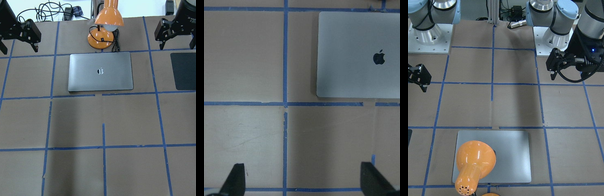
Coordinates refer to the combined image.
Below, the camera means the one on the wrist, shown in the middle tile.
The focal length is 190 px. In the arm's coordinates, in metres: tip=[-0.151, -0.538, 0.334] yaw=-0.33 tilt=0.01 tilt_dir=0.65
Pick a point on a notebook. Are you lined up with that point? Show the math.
Notebook: pixel (367, 57)
Spot straight below the gripper: (291, 107)
Gap right in the picture: about 0.195 m
Gap up in the picture: about 0.128 m
Picture right, in the arm's axes = (cos(yaw), sin(yaw)) = (cos(-0.33), sin(-0.33)) = (0.946, -0.324)
Picture up, in the arm's axes = (-sin(yaw), cos(yaw)) = (0.324, 0.946)
Move = gap right * picture right + gap up * picture up = 0.195 * (0.946, -0.324) + 0.128 * (0.324, 0.946) = (0.226, 0.058) m
Target = tip + move = (-0.151, -0.538) + (0.226, 0.058) = (0.075, -0.480) m
Length of the move = sqrt(0.226^2 + 0.058^2) = 0.233 m
Lined up (within 0.02 m)? 0.233 >= 0.02, so no
